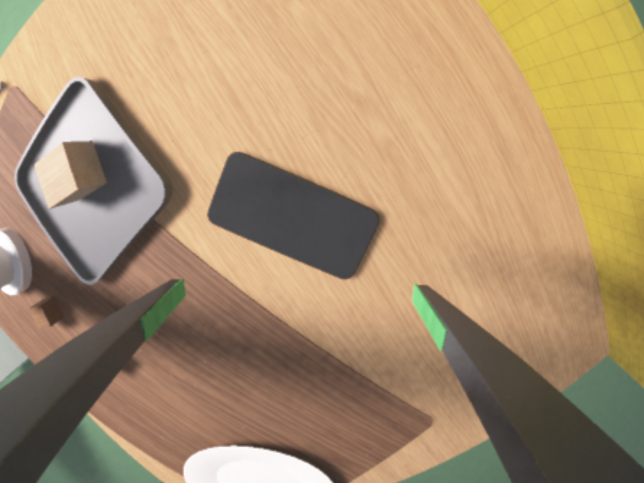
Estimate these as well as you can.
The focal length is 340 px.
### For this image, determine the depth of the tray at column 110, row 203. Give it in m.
0.300

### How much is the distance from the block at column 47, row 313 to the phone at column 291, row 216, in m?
0.332

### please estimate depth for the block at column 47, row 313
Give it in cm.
31.5

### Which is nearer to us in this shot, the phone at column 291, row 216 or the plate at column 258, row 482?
phone

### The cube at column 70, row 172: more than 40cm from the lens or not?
Nope

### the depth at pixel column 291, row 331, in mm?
338

